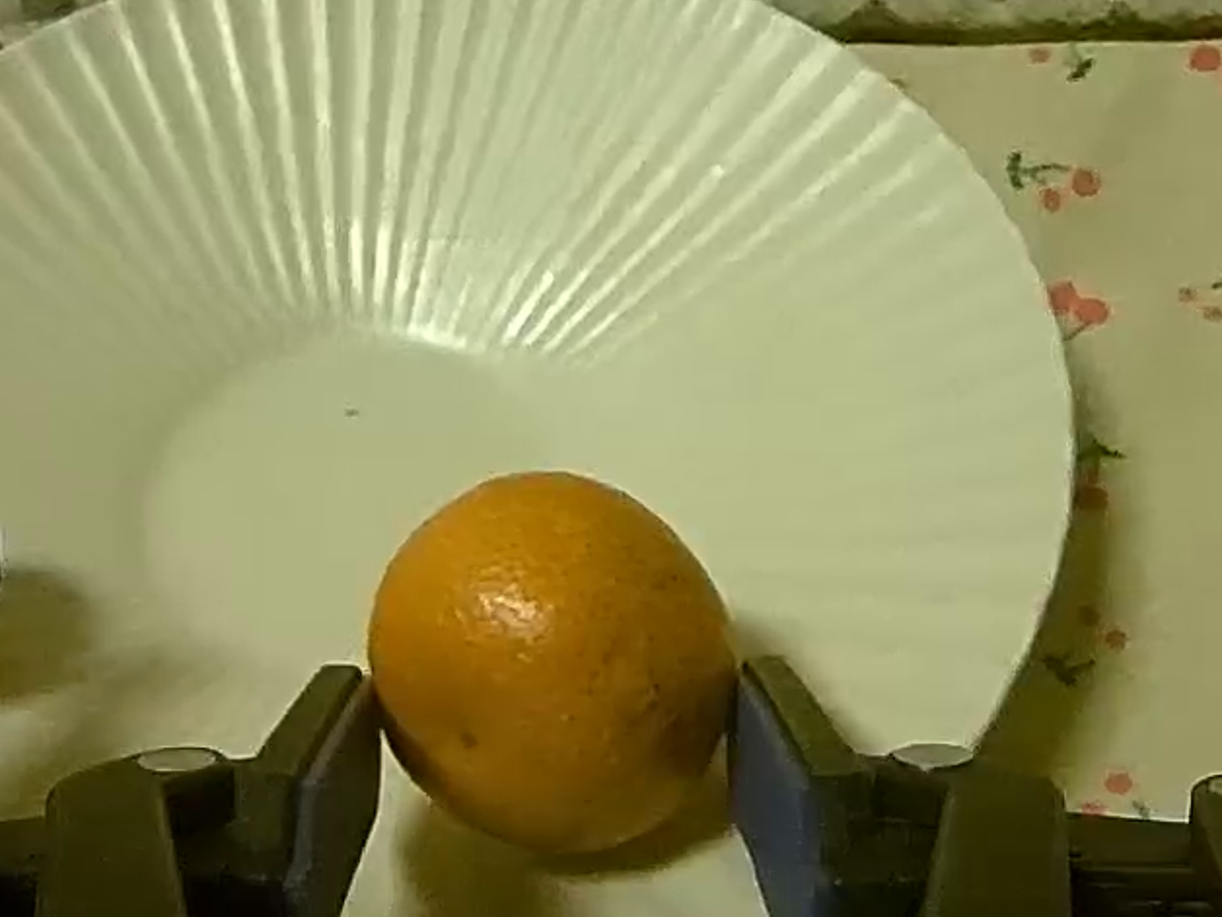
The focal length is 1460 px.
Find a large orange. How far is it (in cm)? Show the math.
Position in the image: (547, 639)
Endpoints: (418, 529), (687, 797)
Apparent span = √((687 − 418)² + (797 − 529)²) = 380 px
Physical span ≈ 3.7 cm
Depth = focal length × physical span ÷ apparent span = 1460 × 3.7 ÷ 380 = 14.2 cm
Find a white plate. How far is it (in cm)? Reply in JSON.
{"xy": [277, 254], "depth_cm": 26.3}
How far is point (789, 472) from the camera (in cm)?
21.4
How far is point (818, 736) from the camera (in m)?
0.113
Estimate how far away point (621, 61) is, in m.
0.262
